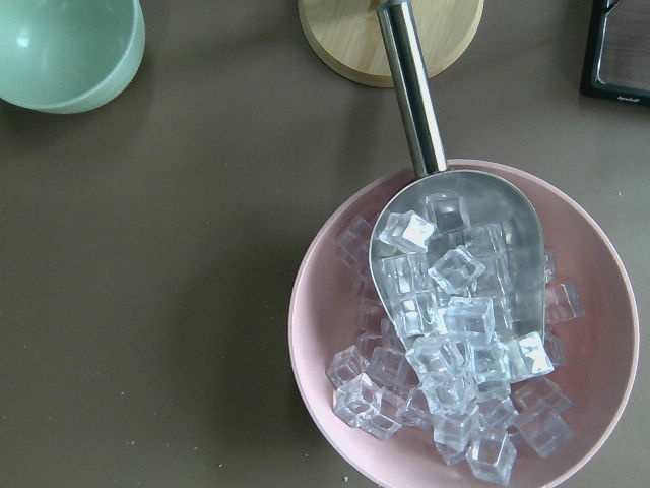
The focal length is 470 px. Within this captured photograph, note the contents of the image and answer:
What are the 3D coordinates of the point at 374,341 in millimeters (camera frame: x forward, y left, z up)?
(337, -34, -71)

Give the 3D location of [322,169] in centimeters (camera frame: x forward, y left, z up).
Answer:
(38.3, 0.3, 6.0)

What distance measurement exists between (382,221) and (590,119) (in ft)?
0.729

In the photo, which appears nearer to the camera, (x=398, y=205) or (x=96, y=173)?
(x=398, y=205)

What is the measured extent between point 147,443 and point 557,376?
0.310 meters

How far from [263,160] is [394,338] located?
7.05 inches

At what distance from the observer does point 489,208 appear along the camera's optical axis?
0.277m

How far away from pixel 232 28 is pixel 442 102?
18.8cm

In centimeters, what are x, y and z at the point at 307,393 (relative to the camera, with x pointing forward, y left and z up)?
(27.4, 1.1, -8.8)

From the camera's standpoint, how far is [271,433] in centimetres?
36.7

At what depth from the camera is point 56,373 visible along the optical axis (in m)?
0.383

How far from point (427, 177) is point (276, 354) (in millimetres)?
195

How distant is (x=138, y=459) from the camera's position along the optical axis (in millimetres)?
372

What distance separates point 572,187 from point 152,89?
352mm

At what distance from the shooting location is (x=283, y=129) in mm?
388

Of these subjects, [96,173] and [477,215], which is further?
[96,173]

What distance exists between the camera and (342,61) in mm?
378

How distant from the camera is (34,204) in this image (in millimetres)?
397

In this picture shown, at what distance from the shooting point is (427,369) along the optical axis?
0.277 metres

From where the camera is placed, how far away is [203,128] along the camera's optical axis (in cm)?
39.3
